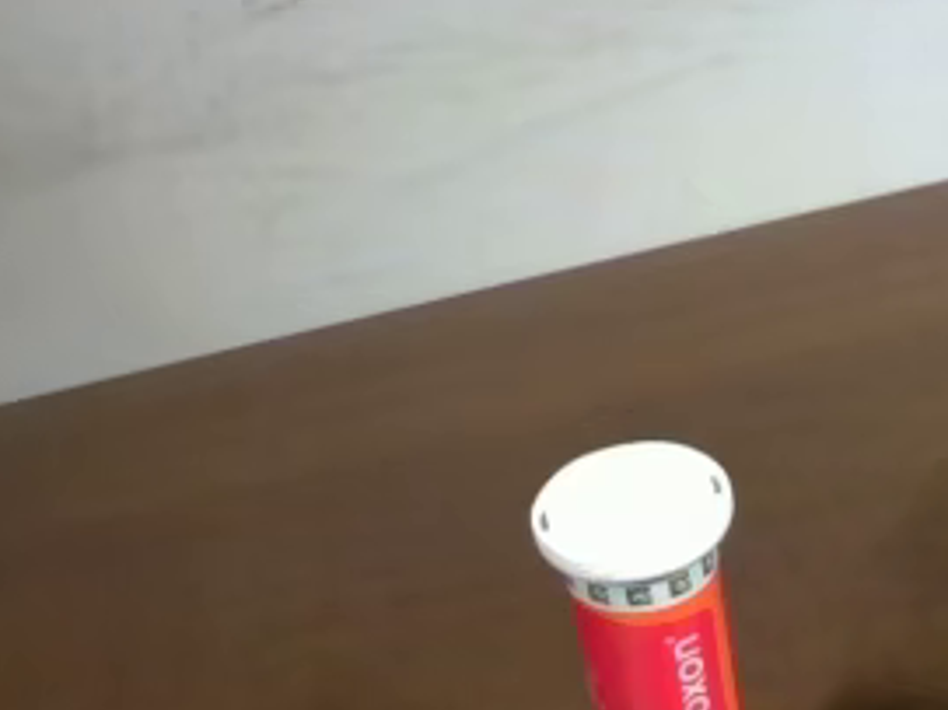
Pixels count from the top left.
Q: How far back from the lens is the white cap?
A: Its depth is about 18.2cm.
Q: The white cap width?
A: Best guess: 3.2cm.
